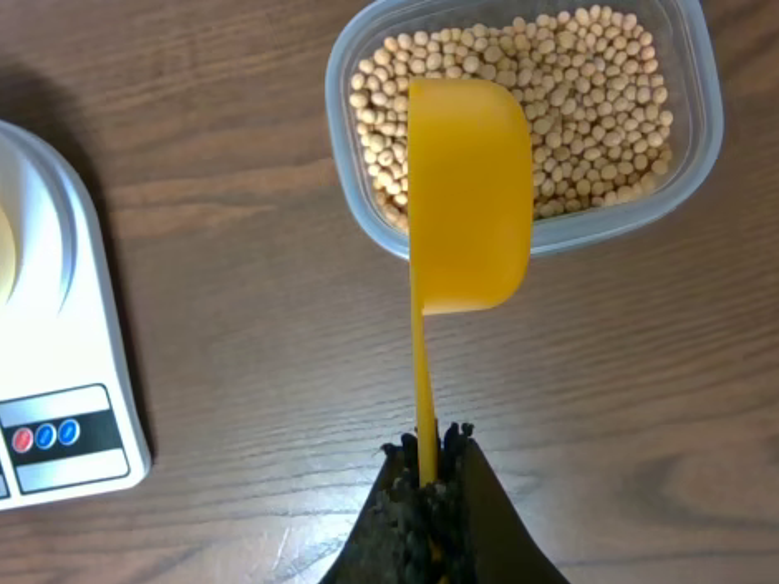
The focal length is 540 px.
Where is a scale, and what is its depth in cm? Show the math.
Location: (17, 423)
Endpoints: (22, 130), (22, 506)
Span in pixels = 506 − 130 = 376 px
Physical span ≈ 21.0 cm
Depth = focal length × physical span / span in pixels = 540 × 21.0 / 376 = 30.2 cm
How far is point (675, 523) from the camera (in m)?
0.291
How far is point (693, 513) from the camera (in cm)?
29.1
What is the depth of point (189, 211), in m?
0.308
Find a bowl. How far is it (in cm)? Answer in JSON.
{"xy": [559, 234], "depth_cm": 22.5}
